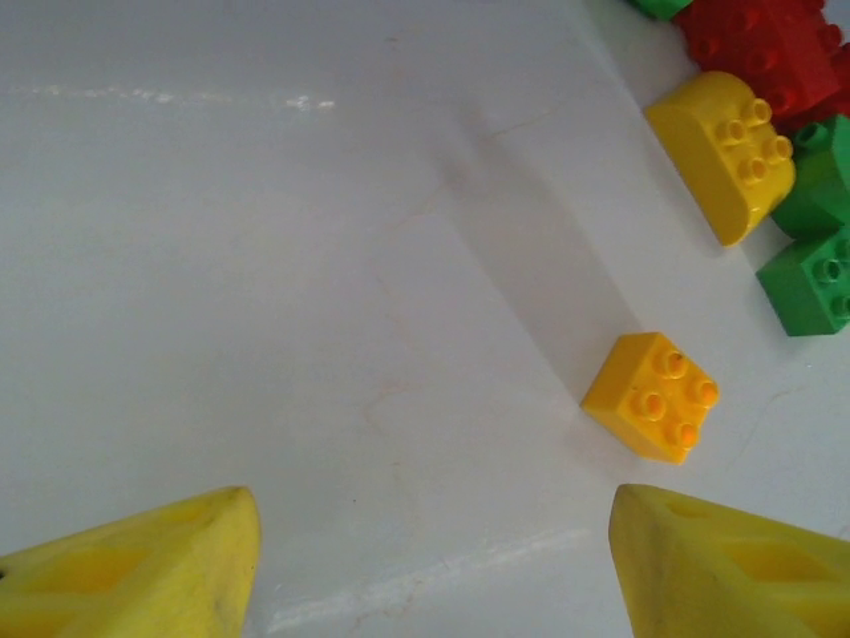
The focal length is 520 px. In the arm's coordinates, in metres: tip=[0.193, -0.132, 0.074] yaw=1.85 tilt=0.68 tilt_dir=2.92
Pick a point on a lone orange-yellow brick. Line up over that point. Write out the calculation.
Lone orange-yellow brick: pixel (651, 396)
Going straight down, the gripper lands at: (357, 466)
Gap right in the picture ≈ 0.089 m
Gap up in the picture ≈ 0.019 m
Picture right, in the arm's axes = (cos(yaw), sin(yaw)) = (cos(1.85), sin(1.85)) = (-0.276, 0.961)
Picture up, in the arm's axes = (-sin(yaw), cos(yaw)) = (-0.961, -0.276)
Move = gap right × picture right + gap up × picture up = 0.089 × (-0.276, 0.961) + 0.019 × (-0.961, -0.276) = (-0.043, 0.080) m
Goal = tip + move = (0.193, -0.132) + (-0.043, 0.080) = (0.150, -0.052) m
Length of the move = √((-0.043)² + 0.080²) = 0.091 m
Lined up before moving (within 0.02 m)? 0.091 ≥ 0.02, so no
